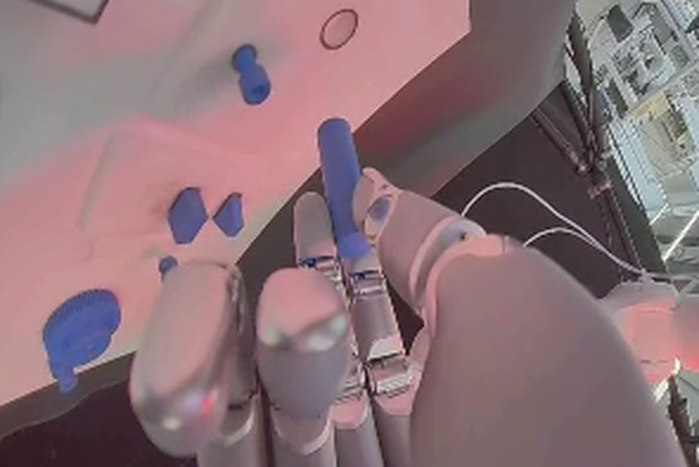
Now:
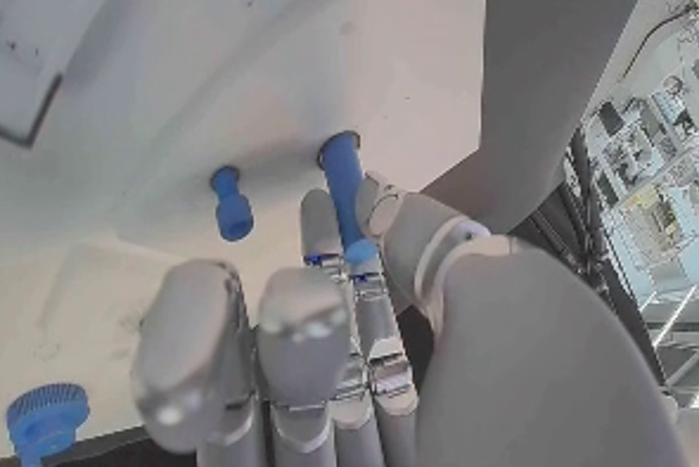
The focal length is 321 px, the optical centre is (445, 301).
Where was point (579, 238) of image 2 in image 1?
[581, 135]
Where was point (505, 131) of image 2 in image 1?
[497, 15]
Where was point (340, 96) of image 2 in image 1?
out of view
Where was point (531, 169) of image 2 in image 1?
[527, 58]
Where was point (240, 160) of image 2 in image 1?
[257, 38]
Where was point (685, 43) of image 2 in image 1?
out of view
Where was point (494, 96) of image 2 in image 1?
out of view
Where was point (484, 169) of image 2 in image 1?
[479, 58]
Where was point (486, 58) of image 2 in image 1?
out of view
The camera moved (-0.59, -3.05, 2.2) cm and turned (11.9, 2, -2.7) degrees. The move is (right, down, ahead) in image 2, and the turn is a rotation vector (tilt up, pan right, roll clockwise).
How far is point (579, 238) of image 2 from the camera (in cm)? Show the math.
In image 1: (581, 135)
Lens distortion: too large to triangulate
Depth by eye: about 68.8 cm
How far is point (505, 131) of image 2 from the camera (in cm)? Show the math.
In image 1: (497, 15)
Lens distortion: too large to triangulate
Depth by eye: about 24.5 cm
